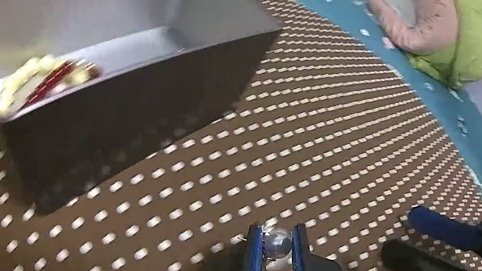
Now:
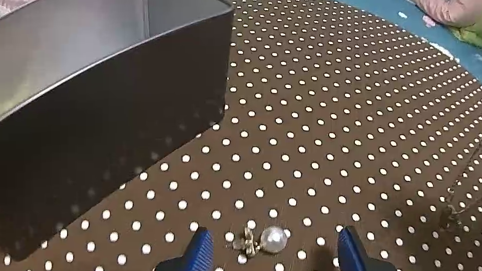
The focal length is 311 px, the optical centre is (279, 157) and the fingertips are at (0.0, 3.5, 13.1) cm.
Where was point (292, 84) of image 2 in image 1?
[280, 92]
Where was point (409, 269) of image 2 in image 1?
out of view
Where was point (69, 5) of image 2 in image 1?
out of view
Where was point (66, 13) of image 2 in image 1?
out of view
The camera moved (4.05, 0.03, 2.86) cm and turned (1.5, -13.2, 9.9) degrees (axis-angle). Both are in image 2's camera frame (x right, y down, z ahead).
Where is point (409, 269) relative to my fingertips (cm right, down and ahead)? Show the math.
Match in image 1: out of view, so can't triangulate
Depth by eye ≈ 13.6 cm
Right of the camera ≈ 6.4 cm
Down from the camera ≈ 5.5 cm
From the fingertips = (right, down, depth) − fingertips = (6.4, 5.5, 13.6) − (0.0, 3.5, 13.1) = (6.4, 2.0, 0.5) cm
Between the fingers? no
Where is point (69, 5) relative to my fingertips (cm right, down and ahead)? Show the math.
Match in image 1: out of view, so can't triangulate
Depth by eye ≈ 13.1 cm
Right of the camera ≈ -12.0 cm
Down from the camera ≈ -8.6 cm
From the fingertips = (right, down, depth) − fingertips = (-12.0, -8.6, 13.1) − (0.0, 3.5, 13.1) = (-12.0, -12.1, 0.0) cm
Between the fingers? no
